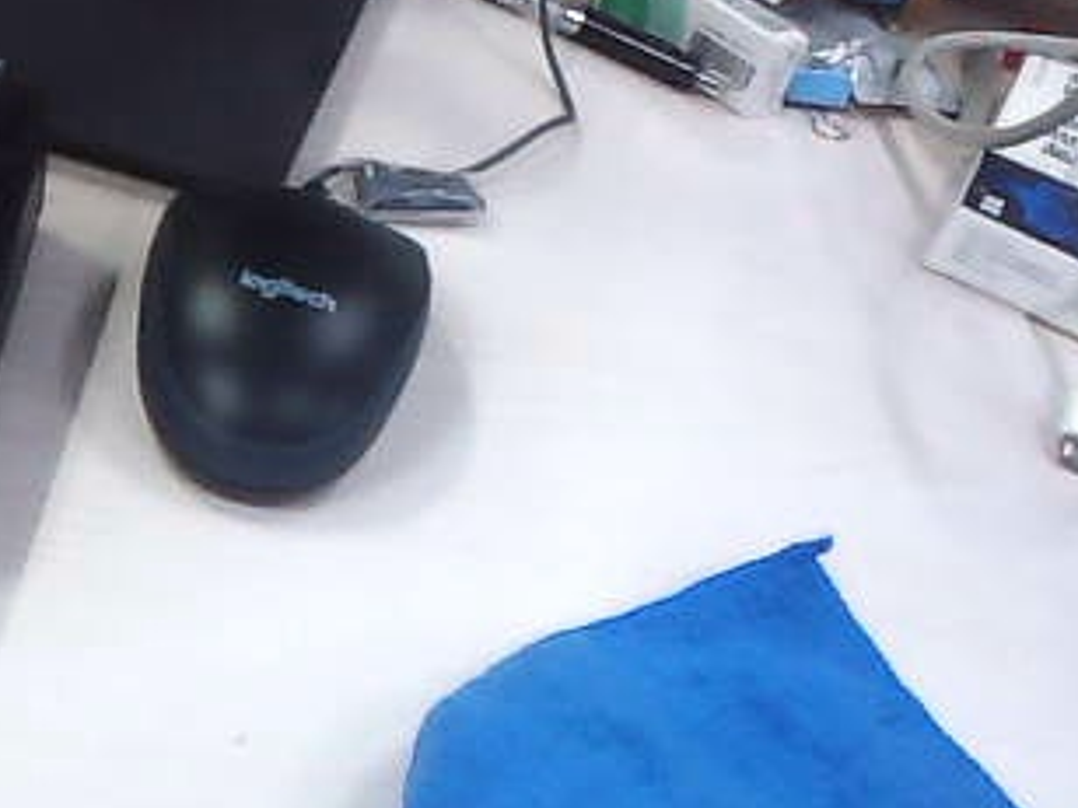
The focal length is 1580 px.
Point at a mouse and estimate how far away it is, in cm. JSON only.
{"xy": [288, 302], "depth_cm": 32.0}
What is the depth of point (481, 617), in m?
0.32
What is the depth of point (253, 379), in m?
0.31
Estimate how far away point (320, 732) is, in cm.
28.3
